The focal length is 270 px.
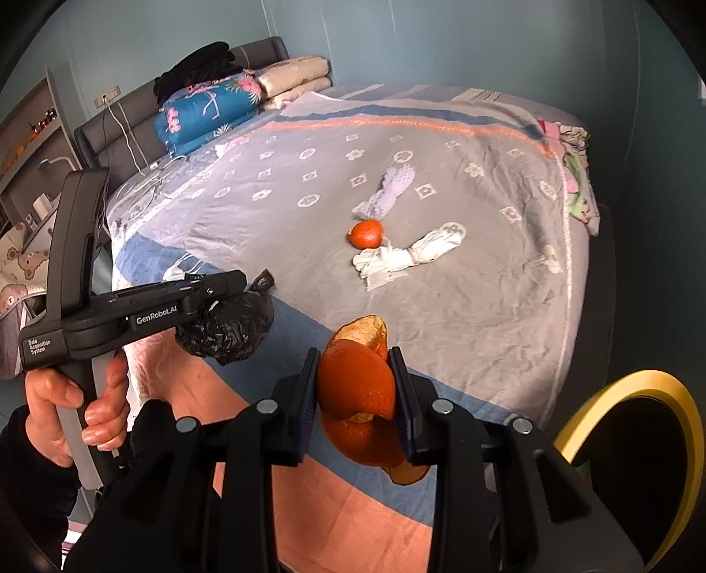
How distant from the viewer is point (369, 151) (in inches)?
23.46

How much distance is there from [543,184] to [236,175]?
777mm

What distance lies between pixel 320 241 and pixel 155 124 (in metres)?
1.761

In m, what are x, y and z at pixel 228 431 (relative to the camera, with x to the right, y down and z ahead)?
(-0.040, 0.046, 0.069)

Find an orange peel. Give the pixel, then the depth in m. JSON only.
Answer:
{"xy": [358, 388], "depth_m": 0.087}

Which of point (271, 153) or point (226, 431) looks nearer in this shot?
point (226, 431)

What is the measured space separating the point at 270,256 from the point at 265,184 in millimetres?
291

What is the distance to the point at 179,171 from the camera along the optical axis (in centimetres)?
101.2

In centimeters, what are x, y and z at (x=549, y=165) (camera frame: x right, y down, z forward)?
(40.1, -24.7, 41.1)

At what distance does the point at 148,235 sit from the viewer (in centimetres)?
61.1

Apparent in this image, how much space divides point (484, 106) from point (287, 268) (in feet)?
2.575

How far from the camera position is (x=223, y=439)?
0.066 meters

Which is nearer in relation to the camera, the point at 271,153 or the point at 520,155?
the point at 520,155

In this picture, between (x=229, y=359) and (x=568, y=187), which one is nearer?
(x=229, y=359)

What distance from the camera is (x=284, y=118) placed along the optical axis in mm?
936

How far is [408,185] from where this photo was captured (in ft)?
1.530

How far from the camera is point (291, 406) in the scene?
8.1 cm

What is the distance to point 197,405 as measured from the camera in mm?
258

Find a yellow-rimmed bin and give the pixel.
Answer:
(618, 392)
